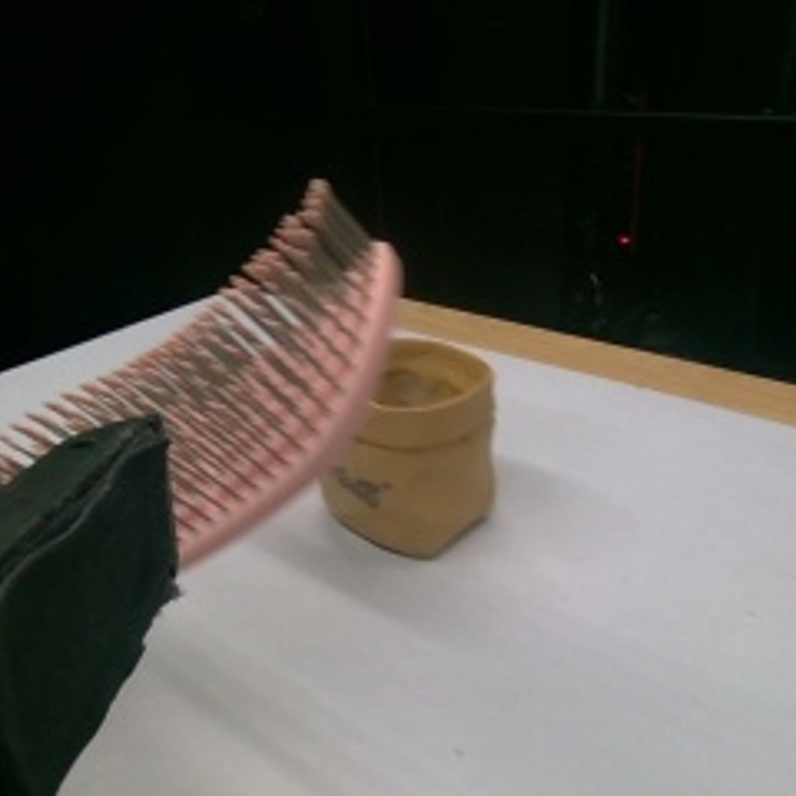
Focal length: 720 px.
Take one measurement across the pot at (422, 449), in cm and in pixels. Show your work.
Real size ≈ 9.6 cm
Edges: (381, 546), (476, 356)
Size in the image = √((476 − 381)² + (546 − 356)²) = 212 px
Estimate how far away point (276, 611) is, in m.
0.30
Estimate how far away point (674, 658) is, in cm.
26.6
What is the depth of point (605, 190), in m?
1.96
